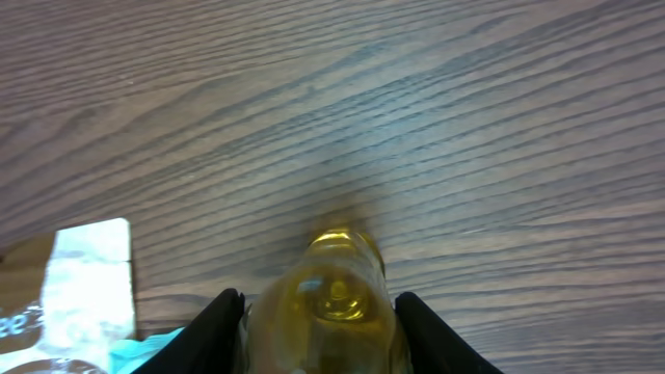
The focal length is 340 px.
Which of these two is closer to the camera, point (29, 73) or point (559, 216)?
point (559, 216)

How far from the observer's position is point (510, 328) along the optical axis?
19.0 centimetres

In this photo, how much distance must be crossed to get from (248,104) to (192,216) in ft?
0.251

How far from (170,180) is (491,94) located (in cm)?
19.8

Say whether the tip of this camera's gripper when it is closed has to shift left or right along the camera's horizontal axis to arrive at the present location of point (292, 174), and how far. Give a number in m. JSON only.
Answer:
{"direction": "left", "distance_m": 0.022}

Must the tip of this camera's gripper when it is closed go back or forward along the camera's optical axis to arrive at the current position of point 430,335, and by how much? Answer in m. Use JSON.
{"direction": "back", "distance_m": 0.027}

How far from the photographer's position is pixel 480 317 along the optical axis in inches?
7.52

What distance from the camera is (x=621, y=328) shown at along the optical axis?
18.5 cm

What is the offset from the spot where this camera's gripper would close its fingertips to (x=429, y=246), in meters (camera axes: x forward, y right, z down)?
(0.099, 0.058, 0.000)

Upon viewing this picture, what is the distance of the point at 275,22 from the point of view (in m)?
0.205

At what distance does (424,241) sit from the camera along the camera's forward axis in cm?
19.5

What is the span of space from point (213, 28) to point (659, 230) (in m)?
0.283

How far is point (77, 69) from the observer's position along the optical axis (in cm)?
21.3

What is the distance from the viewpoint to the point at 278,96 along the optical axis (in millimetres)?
203

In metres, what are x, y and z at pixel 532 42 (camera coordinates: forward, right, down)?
(0.193, 0.118, -0.083)

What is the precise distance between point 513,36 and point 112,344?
29.2cm

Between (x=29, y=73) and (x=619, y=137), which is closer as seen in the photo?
(x=619, y=137)

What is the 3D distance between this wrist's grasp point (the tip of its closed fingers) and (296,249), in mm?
106

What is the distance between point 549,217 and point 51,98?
0.313 m

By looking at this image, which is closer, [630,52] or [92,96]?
[630,52]

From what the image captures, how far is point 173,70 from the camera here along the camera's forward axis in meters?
0.208

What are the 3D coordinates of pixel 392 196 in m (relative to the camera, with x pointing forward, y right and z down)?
(0.197, 0.037, 0.006)

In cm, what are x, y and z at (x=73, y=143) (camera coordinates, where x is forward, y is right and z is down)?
(21.2, -16.3, -2.7)

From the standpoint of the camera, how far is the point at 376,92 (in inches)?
7.83

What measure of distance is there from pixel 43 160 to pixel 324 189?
7.15 inches
